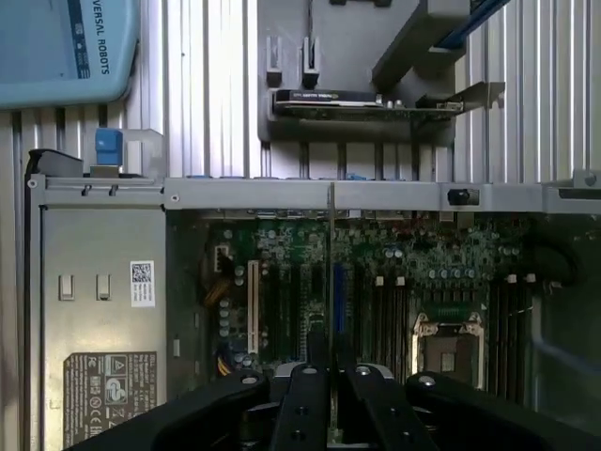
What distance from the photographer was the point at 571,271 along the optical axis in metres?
0.333

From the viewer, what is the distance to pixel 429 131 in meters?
0.380

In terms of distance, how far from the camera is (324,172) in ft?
1.263

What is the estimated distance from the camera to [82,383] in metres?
0.203

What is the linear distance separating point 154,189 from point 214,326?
0.186m

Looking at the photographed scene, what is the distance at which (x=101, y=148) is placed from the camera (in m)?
0.207

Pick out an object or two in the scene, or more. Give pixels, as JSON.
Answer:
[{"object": "ram", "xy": [330, 272]}]

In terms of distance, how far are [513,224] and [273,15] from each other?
325 millimetres

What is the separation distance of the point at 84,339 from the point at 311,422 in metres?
0.174

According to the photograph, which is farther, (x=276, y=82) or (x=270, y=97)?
(x=276, y=82)

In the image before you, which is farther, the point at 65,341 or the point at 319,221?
the point at 319,221

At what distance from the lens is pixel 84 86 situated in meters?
0.330

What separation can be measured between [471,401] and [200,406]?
0.065 m

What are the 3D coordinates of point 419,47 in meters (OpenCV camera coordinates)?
(0.097, -0.148, 0.298)

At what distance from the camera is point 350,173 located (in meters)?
0.388

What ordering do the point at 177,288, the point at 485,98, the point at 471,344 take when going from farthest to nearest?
the point at 471,344 > the point at 485,98 > the point at 177,288

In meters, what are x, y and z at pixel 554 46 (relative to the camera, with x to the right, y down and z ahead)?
(0.286, -0.206, 0.410)

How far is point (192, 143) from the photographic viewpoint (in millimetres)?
371
